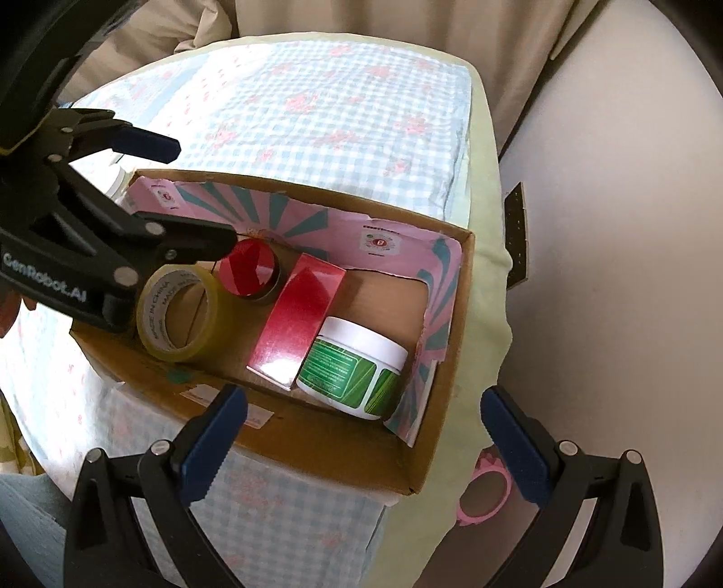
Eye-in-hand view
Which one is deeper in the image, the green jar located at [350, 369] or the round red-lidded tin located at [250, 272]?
The round red-lidded tin.
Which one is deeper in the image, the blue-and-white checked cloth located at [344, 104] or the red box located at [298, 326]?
The blue-and-white checked cloth.
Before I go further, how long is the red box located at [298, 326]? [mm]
102 mm.
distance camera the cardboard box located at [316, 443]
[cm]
16.1 cm.
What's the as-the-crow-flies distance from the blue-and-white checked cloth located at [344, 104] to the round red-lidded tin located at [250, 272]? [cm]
27.7 cm.
